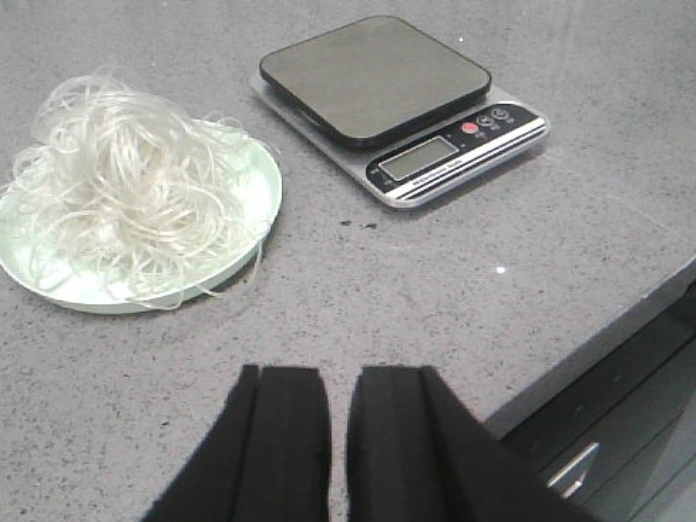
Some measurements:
Prompt: I'm trying to figure out if the point at (x=44, y=471) or the point at (x=30, y=26) is closer to the camera. Which?
Response: The point at (x=44, y=471).

Prompt: Depth-wise, which is further back, the point at (x=315, y=66) or the point at (x=248, y=307)?
Response: The point at (x=315, y=66).

Prompt: distance camera the point at (x=229, y=120)
[millimetres]
Response: 551mm.

Prompt: What depth does the camera see the point at (x=164, y=361) at, in millimetres?
Response: 385mm.

Prompt: camera to the point at (x=547, y=327) distance pls
[millimetres]
Response: 392mm.

Prompt: What distance is there between the point at (x=44, y=471) and the point at (x=248, y=307), in millimetres?
Response: 135mm.

